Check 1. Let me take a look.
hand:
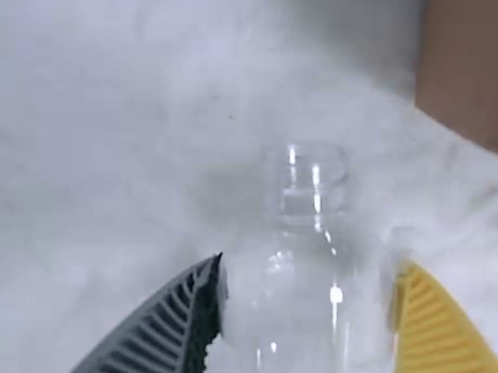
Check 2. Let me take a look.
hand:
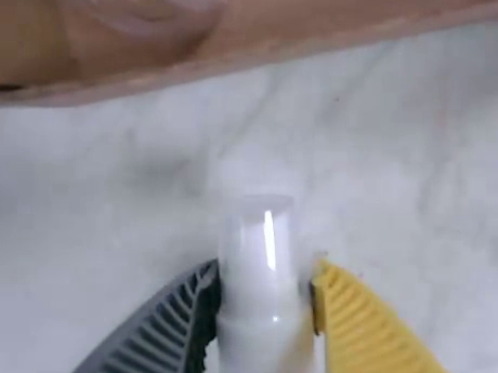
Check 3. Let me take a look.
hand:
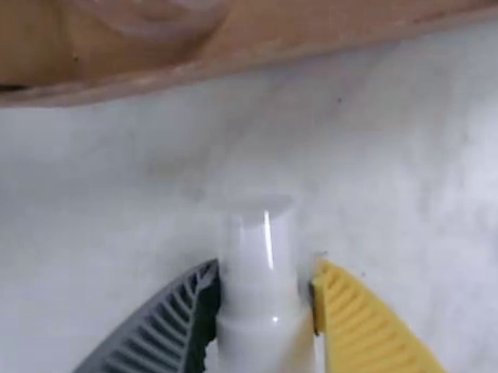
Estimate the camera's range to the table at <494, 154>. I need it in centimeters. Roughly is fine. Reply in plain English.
Around 15 cm.
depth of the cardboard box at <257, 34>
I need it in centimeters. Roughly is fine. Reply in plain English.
About 14 cm.
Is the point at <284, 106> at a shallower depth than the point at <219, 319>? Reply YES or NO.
NO.
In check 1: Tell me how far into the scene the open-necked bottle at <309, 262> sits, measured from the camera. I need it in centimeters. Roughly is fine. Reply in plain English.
13 cm from the camera.
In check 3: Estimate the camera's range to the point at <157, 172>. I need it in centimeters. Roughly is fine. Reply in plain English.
Roughly 15 cm from the viewpoint.
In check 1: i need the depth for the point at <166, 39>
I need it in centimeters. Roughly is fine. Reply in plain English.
I'd estimate 12 cm.
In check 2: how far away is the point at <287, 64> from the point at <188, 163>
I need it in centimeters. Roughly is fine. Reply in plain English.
Best guess: 4 cm.
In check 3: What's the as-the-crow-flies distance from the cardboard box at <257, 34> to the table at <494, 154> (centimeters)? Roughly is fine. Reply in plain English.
About 8 cm.
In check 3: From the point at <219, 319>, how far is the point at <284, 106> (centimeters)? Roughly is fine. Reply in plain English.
Best guess: 7 cm.
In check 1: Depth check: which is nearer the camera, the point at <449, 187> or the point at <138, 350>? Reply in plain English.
The point at <138, 350> is the nearer one.
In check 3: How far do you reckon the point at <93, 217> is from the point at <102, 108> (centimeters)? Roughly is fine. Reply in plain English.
That's roughly 3 cm.
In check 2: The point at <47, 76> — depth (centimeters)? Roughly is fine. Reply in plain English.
Estimated at 12 cm.
